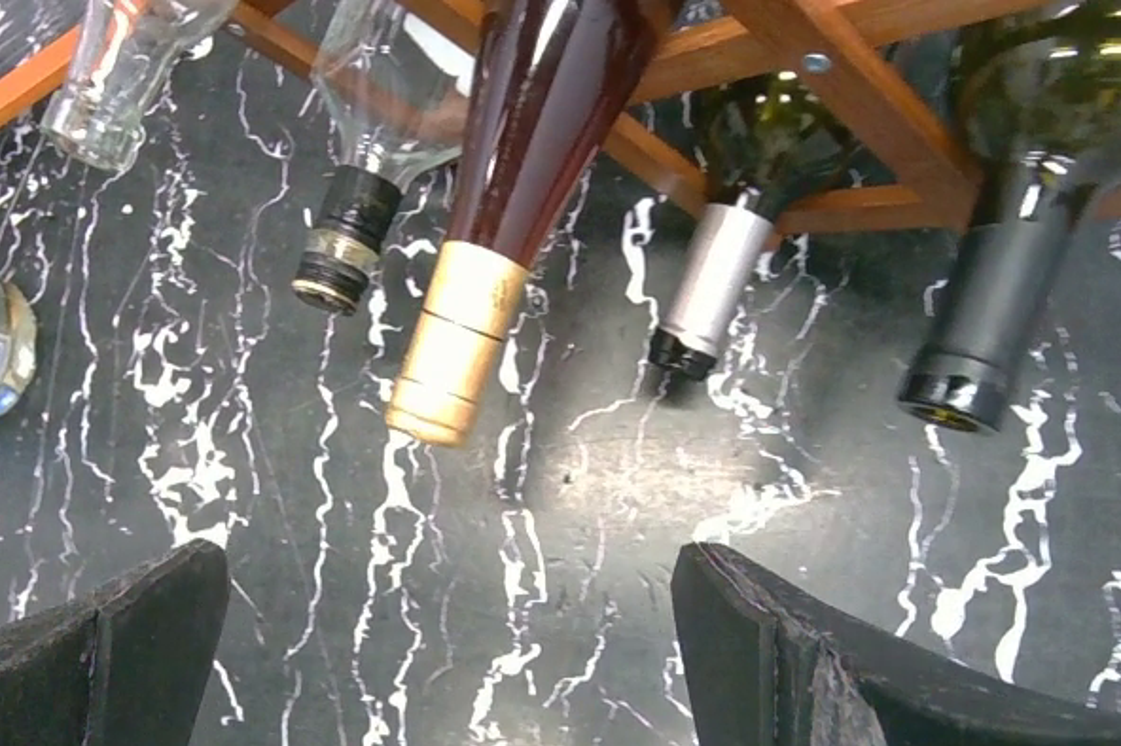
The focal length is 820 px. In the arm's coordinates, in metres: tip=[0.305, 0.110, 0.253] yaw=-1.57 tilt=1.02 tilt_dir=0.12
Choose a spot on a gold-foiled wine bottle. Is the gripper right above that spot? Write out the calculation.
Gold-foiled wine bottle: pixel (514, 190)
Spot straight below the gripper: (563, 569)
Error right in the image ~ 0.000 m
Error up in the image ~ 0.115 m
Image right, in the arm's axes = (cos(yaw), sin(yaw)) = (cos(-1.57), sin(-1.57)) = (0.001, -1.000)
Image up, in the arm's axes = (-sin(yaw), cos(yaw)) = (1.000, 0.001)
Move = error right * image right + error up * image up = 0.000 * (0.001, -1.000) + 0.115 * (1.000, 0.001) = (0.115, 0.000) m
Goal = tip + move = (0.305, 0.110) + (0.115, 0.000) = (0.420, 0.110) m
Distance to move = sqrt(0.115**2 + 0.000**2) = 0.115 m
Lined up (within 0.02 m)? 0.115 >= 0.02, so no
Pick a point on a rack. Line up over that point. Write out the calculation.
Rack: pixel (836, 78)
Spot straight below the gripper: (563, 569)
Error right in the image ~ 0.096 m
Error up in the image ~ 0.142 m
Image right, in the arm's axes = (cos(yaw), sin(yaw)) = (cos(-1.57), sin(-1.57)) = (0.001, -1.000)
Image up, in the arm's axes = (-sin(yaw), cos(yaw)) = (1.000, 0.001)
Move = error right * image right + error up * image up = 0.096 * (0.001, -1.000) + 0.142 * (1.000, 0.001) = (0.142, -0.096) m
Goal = tip + move = (0.305, 0.110) + (0.142, -0.096) = (0.447, 0.014) m
Distance to move = sqrt(0.142**2 + (-0.096)**2) = 0.171 m
Lined up to begin with (within 0.02 m)? 0.171 >= 0.02, so no
